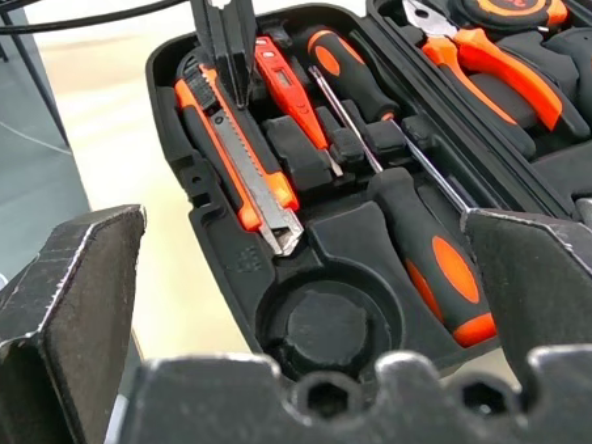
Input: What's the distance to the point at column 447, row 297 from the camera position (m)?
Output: Roughly 0.215 metres from the viewpoint.
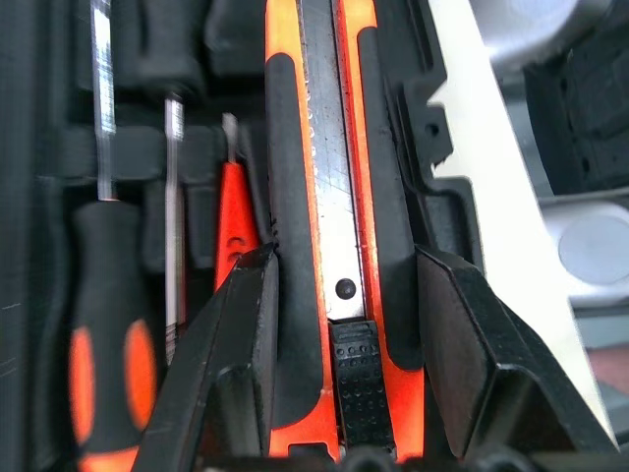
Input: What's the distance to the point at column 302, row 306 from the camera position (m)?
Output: Roughly 0.093 metres from the viewpoint.
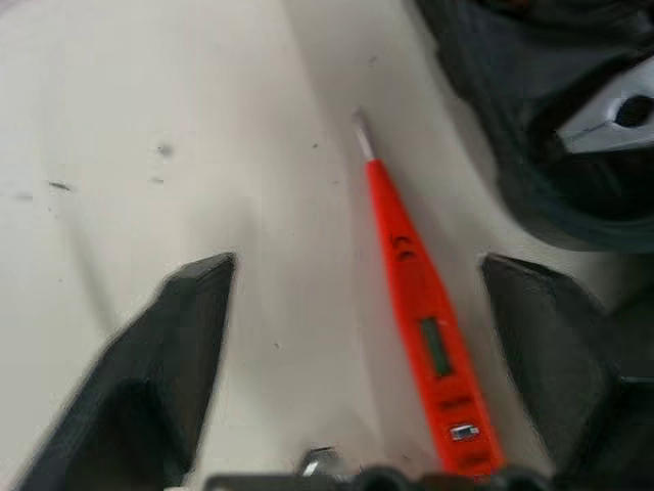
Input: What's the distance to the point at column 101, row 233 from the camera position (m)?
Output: Roughly 0.137 metres from the viewpoint.
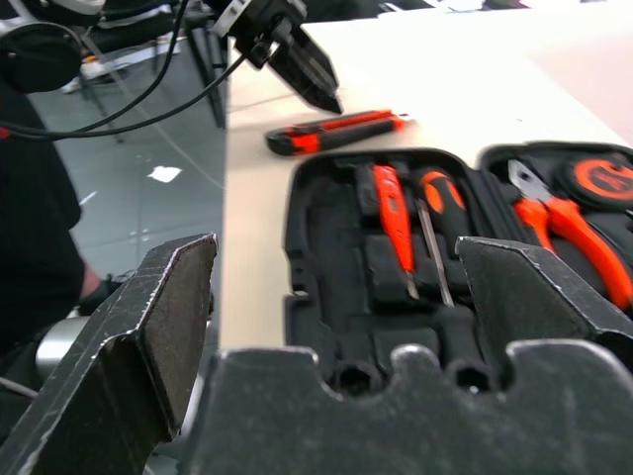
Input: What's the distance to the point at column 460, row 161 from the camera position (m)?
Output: Roughly 0.309 metres from the viewpoint.
